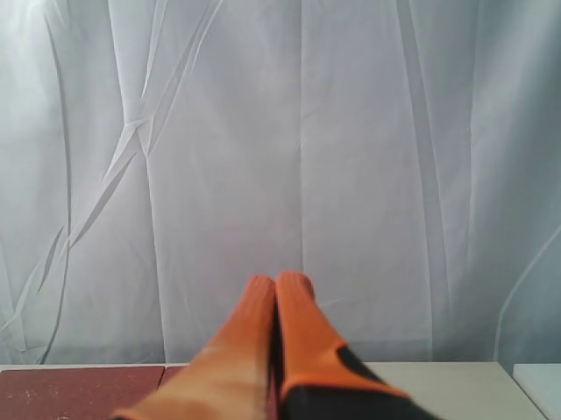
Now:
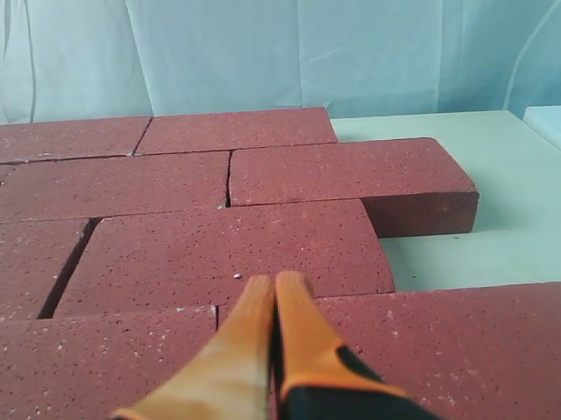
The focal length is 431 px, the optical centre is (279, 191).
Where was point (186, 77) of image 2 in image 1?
[199, 315]
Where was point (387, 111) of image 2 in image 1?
[385, 354]
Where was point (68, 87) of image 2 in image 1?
[90, 320]
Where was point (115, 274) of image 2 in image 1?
out of view
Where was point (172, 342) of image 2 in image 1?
out of view
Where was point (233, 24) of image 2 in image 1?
[246, 274]
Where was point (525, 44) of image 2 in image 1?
[505, 303]
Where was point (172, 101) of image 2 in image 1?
[183, 336]
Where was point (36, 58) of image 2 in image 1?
[66, 295]
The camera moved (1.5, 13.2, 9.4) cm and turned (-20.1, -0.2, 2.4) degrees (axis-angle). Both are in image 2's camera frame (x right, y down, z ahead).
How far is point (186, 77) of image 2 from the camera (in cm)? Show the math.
Match in image 1: (199, 315)
Lens distortion: small
With the camera's turn undone = (199, 315) rotated by (20.1, 0.2, -2.4) degrees = (206, 164)
Parallax in y = 164 - 77 = 87 px
Pixels from centre = 164 - 191 = -27 px
Depth = (focal length * move down - pixels from centre * move ahead) / parallax = (431 * 13.2 - (-27) * 9.4) / 87 = (5689.2 - (-253.8)) / 87 = 5943 / 87 = 68.3 cm
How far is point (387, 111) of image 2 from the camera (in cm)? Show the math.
Match in image 1: (385, 354)
Lens distortion: small
With the camera's turn undone = (385, 354) rotated by (20.1, 0.2, -2.4) degrees = (383, 192)
Parallax in y = 192 - 111 = 81 px
Pixels from centre = 192 - 191 = 1 px
Depth = (focal length * move down - pixels from centre * move ahead) / parallax = (431 * 13.2 - 1 * 9.4) / 81 = (5689.2 - 9.4) / 81 = 5679.8 / 81 = 70.1 cm
